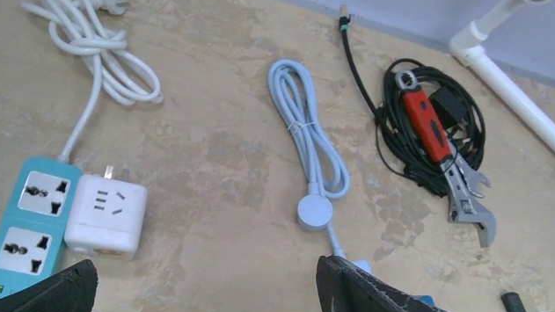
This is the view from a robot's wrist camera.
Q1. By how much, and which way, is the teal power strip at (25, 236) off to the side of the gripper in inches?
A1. left 6.2

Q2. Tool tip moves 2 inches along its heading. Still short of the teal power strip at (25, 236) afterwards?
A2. yes

